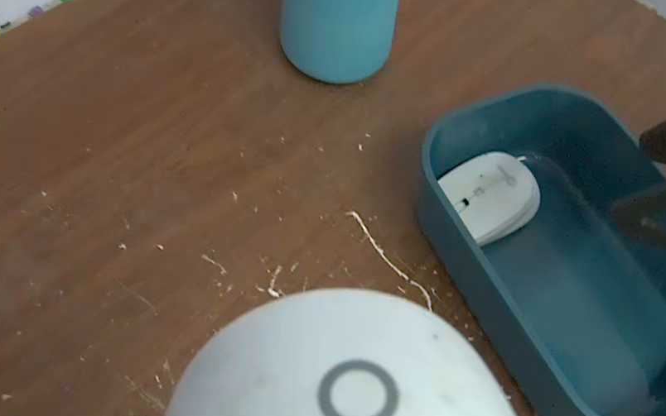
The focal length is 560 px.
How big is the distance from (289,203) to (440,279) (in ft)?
0.41

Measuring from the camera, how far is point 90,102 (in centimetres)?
46.8

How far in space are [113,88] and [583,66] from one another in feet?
1.41

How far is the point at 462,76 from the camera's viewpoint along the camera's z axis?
1.754ft

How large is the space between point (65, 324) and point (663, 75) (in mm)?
571

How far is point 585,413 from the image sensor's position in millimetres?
302

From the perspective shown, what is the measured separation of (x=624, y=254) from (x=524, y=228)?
7.8 cm

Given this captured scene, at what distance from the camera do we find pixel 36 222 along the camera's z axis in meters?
0.40

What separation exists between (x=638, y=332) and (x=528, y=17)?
32.5cm

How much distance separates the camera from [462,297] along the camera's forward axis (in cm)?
40.2

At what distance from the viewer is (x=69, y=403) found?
12.97 inches

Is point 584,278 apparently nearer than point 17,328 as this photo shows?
No

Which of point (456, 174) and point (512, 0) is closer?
point (456, 174)

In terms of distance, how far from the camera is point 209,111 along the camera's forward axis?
0.48m

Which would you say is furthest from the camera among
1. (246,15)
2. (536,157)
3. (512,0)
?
(512,0)

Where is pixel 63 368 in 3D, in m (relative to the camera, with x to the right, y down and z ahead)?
(-0.171, 0.096, 0.342)

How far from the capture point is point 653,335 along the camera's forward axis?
0.40 meters

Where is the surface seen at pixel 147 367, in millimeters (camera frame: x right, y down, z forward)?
(-120, 97, 347)

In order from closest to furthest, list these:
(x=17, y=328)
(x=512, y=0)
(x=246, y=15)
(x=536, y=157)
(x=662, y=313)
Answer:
(x=17, y=328), (x=662, y=313), (x=536, y=157), (x=246, y=15), (x=512, y=0)

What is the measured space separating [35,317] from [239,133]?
202 millimetres

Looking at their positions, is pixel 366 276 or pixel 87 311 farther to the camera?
pixel 366 276

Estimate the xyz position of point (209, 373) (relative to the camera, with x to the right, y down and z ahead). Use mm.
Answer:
(-18, 23, 81)

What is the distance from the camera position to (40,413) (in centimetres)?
32.4
